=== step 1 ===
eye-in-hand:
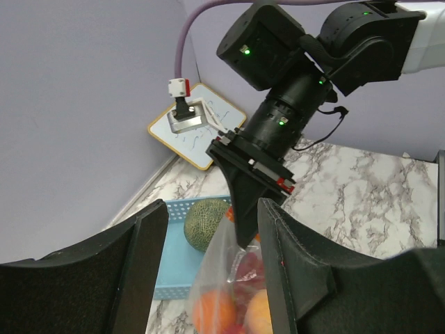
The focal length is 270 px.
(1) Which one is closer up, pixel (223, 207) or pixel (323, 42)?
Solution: Of the two, pixel (223, 207) and pixel (323, 42), the one nearest the camera is pixel (323, 42).
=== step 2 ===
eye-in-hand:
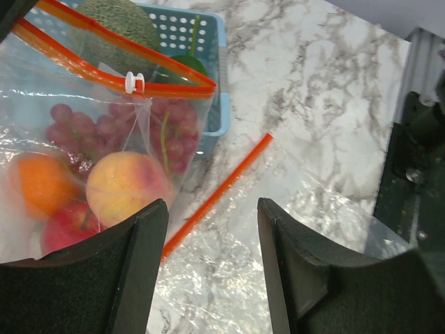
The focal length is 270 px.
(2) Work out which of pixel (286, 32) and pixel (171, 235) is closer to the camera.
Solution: Between pixel (171, 235) and pixel (286, 32), the nearer to the camera turns out to be pixel (171, 235).
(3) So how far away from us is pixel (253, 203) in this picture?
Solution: Seen from the camera, pixel (253, 203) lies at a depth of 38.3 cm.
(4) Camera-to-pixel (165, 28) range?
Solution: The depth of pixel (165, 28) is 41.3 cm.
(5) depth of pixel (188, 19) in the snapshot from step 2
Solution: Pixel (188, 19) in the snapshot from step 2 appears at a camera distance of 40.0 cm.
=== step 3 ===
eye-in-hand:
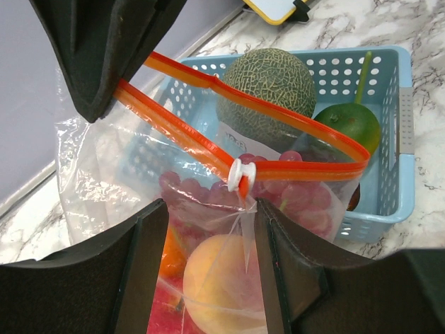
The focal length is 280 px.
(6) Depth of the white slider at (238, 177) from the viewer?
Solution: The depth at the white slider at (238, 177) is 12.9 cm.
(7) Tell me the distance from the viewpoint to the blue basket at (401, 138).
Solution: In this image, the depth of the blue basket at (401, 138) is roughly 24.2 cm.
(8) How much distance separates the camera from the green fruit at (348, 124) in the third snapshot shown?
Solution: The green fruit at (348, 124) in the third snapshot shown lies at roughly 29.0 cm from the camera.
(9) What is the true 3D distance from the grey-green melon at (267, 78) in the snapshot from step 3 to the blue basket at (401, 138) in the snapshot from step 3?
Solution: From the grey-green melon at (267, 78) in the snapshot from step 3 to the blue basket at (401, 138) in the snapshot from step 3 it is 13.6 cm.
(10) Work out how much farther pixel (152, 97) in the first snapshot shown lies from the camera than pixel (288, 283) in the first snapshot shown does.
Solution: The depth of pixel (152, 97) in the first snapshot shown exceeds that of pixel (288, 283) in the first snapshot shown by 69.7 cm.
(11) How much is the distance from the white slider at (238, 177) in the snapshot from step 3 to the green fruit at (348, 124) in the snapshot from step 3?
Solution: The green fruit at (348, 124) in the snapshot from step 3 lies at a distance from the white slider at (238, 177) in the snapshot from step 3 of about 20.9 cm.
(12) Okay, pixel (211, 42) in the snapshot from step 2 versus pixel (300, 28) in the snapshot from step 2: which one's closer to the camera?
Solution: Measured from the camera, the closer of pixel (211, 42) in the snapshot from step 2 and pixel (300, 28) in the snapshot from step 2 is pixel (211, 42) in the snapshot from step 2.
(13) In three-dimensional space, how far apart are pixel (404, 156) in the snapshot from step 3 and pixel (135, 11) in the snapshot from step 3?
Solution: Pixel (404, 156) in the snapshot from step 3 and pixel (135, 11) in the snapshot from step 3 sit about 23.1 cm from each other.
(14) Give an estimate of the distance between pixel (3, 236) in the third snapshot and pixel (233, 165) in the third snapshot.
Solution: The direct distance between pixel (3, 236) in the third snapshot and pixel (233, 165) in the third snapshot works out to 48.2 cm.
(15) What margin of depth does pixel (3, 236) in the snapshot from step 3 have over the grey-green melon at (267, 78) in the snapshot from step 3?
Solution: The camera's distance to pixel (3, 236) in the snapshot from step 3 is greater than its distance to the grey-green melon at (267, 78) in the snapshot from step 3 by 15.6 cm.
